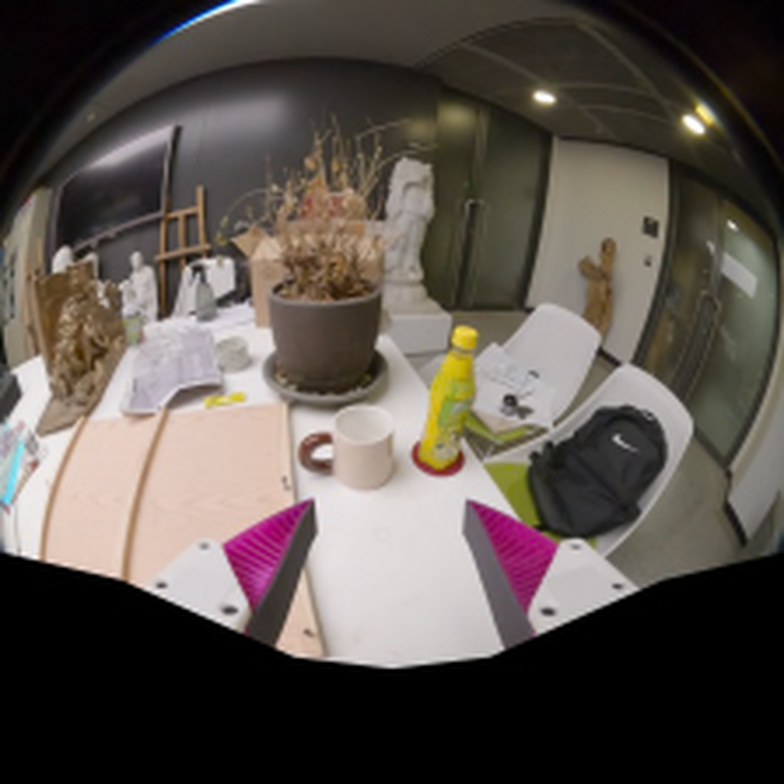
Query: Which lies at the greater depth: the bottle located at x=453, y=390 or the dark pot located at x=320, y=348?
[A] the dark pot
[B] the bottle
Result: A
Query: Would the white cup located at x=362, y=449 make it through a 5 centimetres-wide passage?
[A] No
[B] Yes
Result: A
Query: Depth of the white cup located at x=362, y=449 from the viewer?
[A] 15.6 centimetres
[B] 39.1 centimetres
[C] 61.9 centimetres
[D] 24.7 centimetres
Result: B
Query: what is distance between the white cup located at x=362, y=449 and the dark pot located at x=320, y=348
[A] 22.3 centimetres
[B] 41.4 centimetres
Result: A
